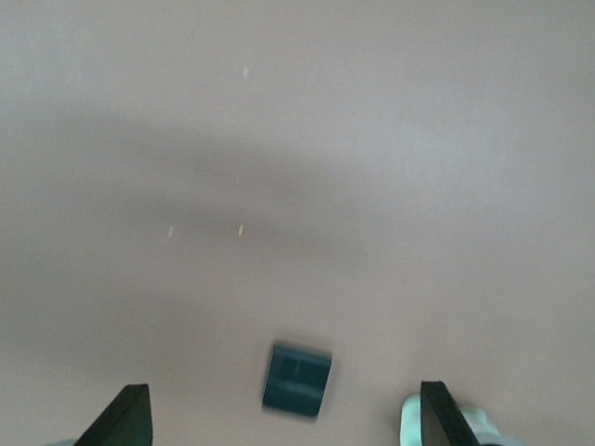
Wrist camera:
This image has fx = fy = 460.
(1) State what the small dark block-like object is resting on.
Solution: It is resting on a plain, light greyish surface.
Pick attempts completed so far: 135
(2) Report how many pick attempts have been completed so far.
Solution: 135 pick attempts have been completed so far.
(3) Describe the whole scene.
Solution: A mostly bare, greyish surface is seen from above, with soft shadows and a few tiny bright specks on it. A small dark teal block-like object sits near the bottom, between two dark gripper fingertips. Something pale mint-coloured is partly visible by the right fingertip.
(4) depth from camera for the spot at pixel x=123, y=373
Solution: About 58.4 cm from the camera.
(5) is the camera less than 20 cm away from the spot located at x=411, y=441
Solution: Nope
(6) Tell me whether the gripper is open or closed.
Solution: The gripper is open, with its two fingers spread wide apart.
